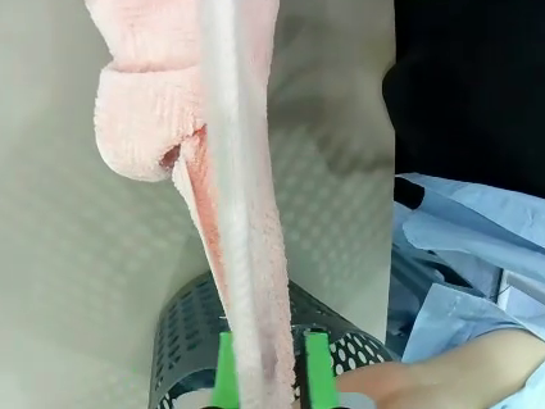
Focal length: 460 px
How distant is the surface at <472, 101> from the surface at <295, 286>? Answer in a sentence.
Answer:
The surface at <295, 286> and the surface at <472, 101> are 288 mm apart.
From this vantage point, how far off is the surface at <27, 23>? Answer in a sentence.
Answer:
The picture puts the surface at <27, 23> at a depth of 405 mm.
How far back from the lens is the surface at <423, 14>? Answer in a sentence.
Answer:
Looking through the camera, the surface at <423, 14> is about 485 mm away.
